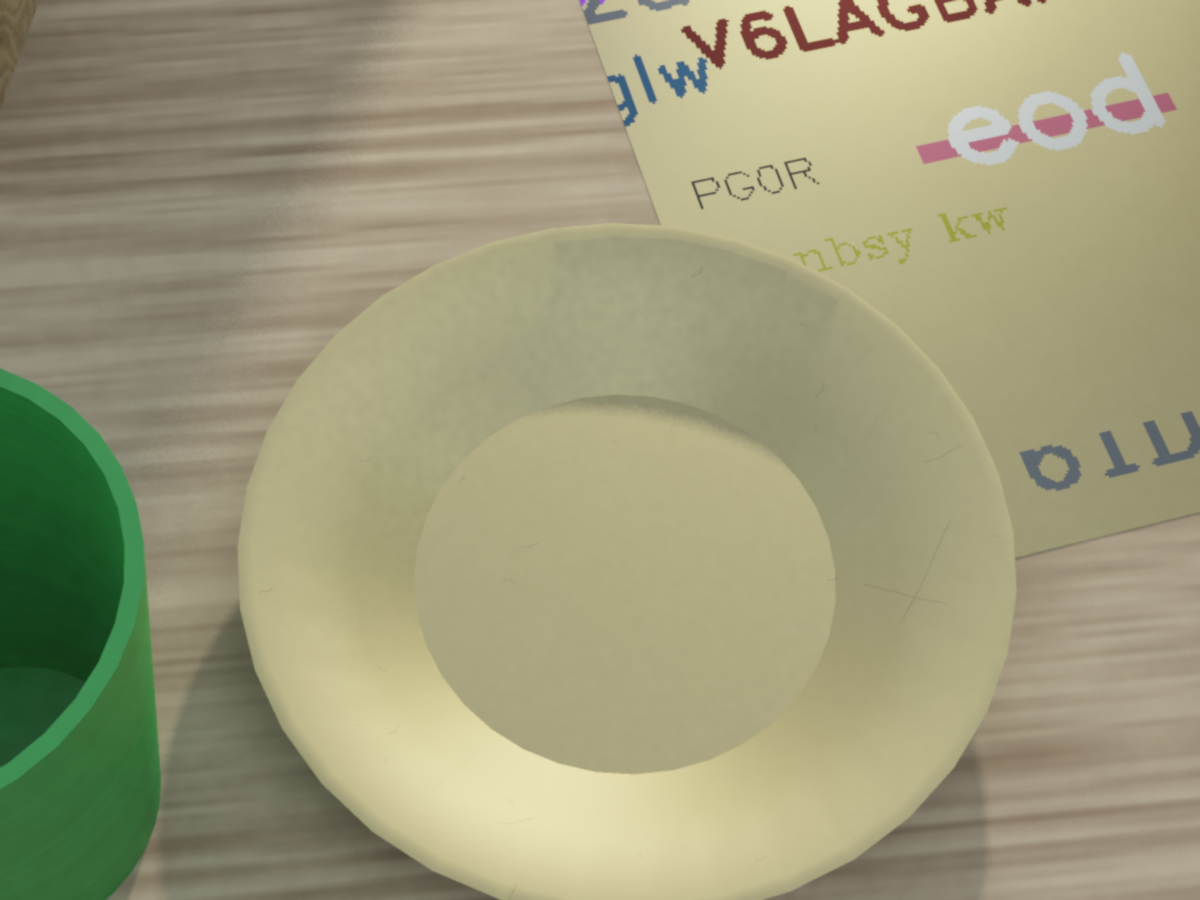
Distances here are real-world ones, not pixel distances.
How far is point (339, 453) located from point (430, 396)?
0.025 m

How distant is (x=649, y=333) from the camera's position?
449 mm

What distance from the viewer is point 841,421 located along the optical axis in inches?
17.25

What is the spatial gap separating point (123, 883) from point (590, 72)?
0.725ft

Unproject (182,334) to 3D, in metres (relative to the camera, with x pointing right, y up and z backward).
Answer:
(-0.093, 0.026, -0.458)

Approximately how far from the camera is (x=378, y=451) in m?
0.431

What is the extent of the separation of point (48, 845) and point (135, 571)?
5.4 centimetres

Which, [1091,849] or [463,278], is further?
[463,278]

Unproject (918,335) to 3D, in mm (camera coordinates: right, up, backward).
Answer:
(71, 26, -463)

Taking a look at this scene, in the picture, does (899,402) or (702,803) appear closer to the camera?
(702,803)

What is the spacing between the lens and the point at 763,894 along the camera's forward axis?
0.377 metres

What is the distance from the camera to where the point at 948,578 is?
41.6 cm

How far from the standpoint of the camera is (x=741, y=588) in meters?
0.426

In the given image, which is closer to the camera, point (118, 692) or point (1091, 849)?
point (118, 692)

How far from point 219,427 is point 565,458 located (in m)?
0.076

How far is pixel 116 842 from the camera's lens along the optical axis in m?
0.373

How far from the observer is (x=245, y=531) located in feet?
1.349
